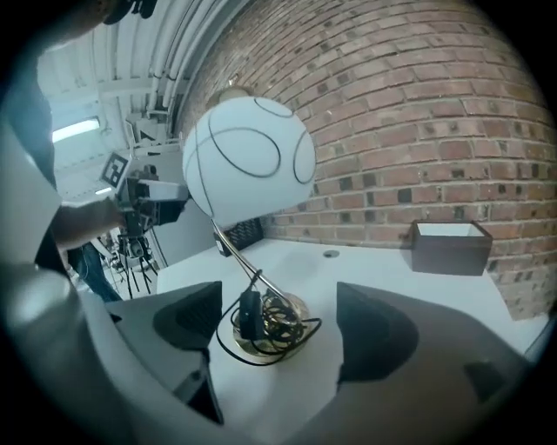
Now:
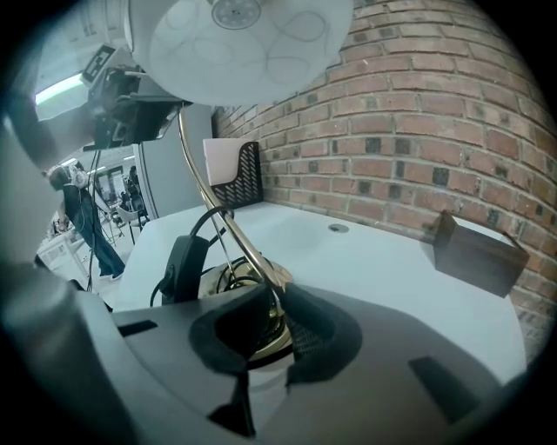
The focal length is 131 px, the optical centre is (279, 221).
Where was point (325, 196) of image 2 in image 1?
[315, 229]
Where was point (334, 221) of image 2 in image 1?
[327, 247]
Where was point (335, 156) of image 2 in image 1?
[318, 197]
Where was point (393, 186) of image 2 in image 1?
[368, 212]
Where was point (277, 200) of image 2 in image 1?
[276, 236]
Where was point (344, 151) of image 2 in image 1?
[324, 192]
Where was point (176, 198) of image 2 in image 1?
[182, 245]
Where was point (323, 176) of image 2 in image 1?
[311, 213]
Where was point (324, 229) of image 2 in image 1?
[320, 257]
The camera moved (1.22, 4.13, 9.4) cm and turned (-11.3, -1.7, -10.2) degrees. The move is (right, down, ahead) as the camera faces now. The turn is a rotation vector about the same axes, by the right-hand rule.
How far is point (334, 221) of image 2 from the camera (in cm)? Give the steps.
Same point in image 1: (327, 247)
Lens distortion: small
Without the rotation = (327, 247) rotated by (11.3, 1.7, 10.2) degrees = (327, 229)
Disparity in y = 229 − 221 = 8 px, too small to triangulate
Depth ≈ 39.8 cm
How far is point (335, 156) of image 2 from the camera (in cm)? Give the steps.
Same point in image 1: (318, 197)
Lens distortion: too large to triangulate
Depth ≈ 35.9 cm
